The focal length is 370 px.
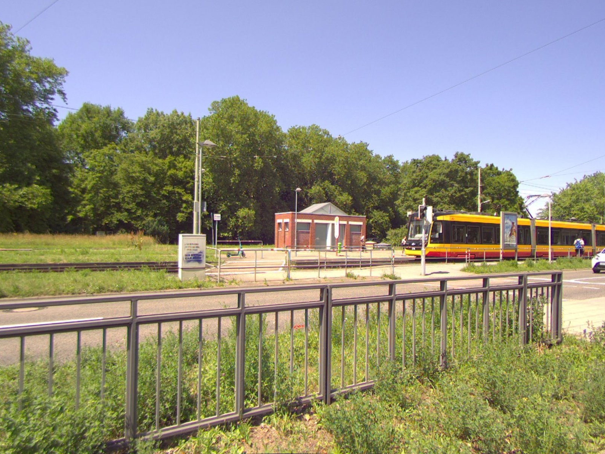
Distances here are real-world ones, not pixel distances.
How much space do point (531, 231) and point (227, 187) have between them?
38693 millimetres

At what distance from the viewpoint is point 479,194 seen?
60373 millimetres

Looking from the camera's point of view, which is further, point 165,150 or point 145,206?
point 165,150

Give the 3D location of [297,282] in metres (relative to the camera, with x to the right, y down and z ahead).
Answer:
(-0.19, 1.77, 12.24)

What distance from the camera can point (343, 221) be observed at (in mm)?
35558

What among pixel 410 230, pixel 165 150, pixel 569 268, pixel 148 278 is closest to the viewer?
pixel 148 278

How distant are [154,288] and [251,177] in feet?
155

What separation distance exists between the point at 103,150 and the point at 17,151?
18.9 metres

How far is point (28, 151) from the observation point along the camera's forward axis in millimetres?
38390

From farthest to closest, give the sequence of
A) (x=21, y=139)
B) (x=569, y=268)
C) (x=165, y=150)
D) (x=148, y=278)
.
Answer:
1. (x=165, y=150)
2. (x=21, y=139)
3. (x=569, y=268)
4. (x=148, y=278)

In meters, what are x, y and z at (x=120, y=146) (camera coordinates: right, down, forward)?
(-28.21, -11.89, 56.57)

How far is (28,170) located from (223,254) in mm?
28611

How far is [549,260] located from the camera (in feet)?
73.0

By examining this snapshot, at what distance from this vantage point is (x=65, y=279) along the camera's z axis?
950cm

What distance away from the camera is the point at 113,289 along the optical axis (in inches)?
372

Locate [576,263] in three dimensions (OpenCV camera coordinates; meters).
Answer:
(16.54, 2.10, 23.10)

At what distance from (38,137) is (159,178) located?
46.1 feet

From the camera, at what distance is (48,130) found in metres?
40.3

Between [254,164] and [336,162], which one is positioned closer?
[254,164]

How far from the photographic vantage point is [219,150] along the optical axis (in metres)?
52.0

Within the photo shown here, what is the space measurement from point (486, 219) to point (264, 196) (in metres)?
35.7

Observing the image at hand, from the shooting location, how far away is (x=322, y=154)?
71.0 m

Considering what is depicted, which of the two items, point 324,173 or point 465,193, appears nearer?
point 465,193
